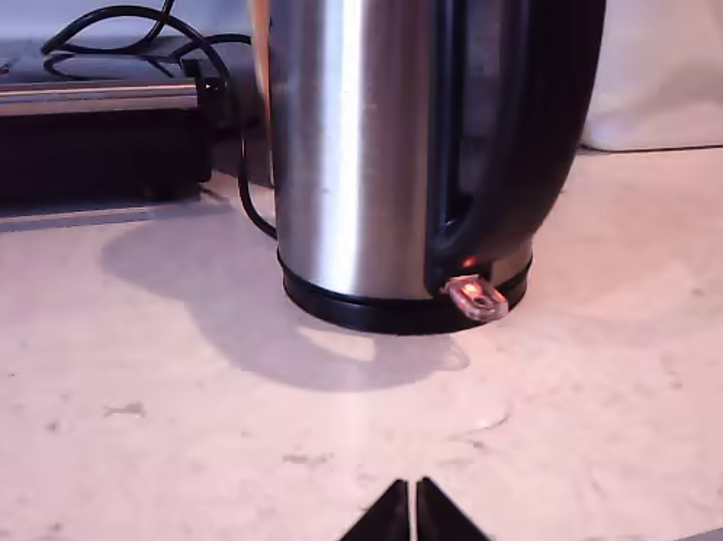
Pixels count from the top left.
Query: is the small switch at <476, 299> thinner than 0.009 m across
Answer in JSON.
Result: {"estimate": false}
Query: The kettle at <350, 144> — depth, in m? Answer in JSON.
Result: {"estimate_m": 0.294}
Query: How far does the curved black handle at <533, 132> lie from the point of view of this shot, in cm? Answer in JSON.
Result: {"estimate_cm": 22.6}
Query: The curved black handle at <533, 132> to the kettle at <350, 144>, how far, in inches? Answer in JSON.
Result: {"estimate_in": 3.8}
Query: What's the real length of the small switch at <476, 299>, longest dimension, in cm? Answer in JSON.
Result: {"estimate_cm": 2.9}
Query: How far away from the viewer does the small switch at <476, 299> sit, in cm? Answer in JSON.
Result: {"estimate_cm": 31.6}
